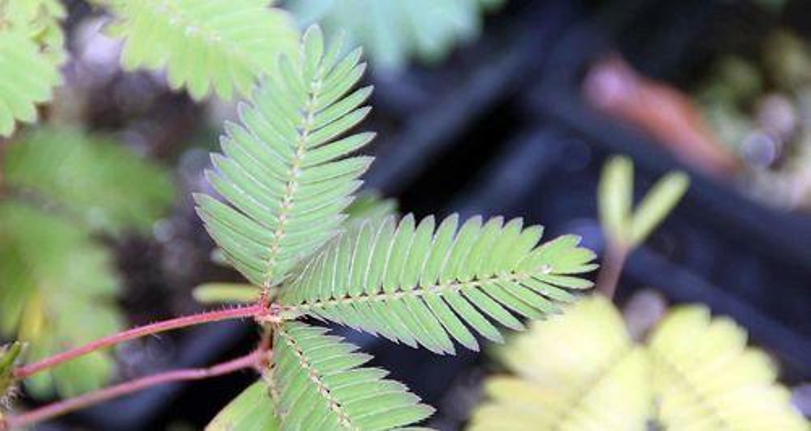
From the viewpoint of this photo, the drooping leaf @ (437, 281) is 20.4 cm away.
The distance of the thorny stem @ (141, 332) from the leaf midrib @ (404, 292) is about 3.4 cm.
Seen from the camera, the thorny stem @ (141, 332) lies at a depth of 20.1 cm.
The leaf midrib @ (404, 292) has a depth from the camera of 20.3 cm.
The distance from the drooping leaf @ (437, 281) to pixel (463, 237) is 0.7 cm.
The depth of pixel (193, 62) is 23.1 cm.
